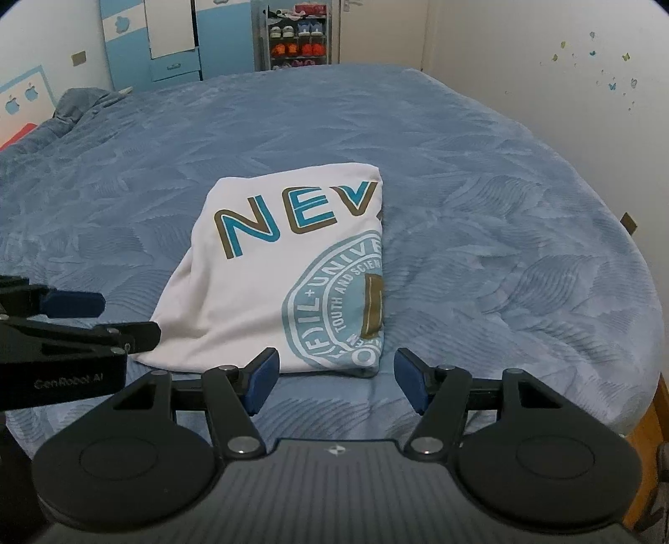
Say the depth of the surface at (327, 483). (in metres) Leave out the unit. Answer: 0.047
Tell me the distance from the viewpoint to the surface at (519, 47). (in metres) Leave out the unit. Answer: 1.124
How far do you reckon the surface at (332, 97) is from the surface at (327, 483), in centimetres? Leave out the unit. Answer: 85.9
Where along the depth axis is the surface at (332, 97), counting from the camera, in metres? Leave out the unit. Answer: 0.729
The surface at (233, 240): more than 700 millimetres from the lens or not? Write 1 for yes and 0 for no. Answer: 0
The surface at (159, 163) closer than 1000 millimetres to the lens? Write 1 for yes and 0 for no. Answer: 1
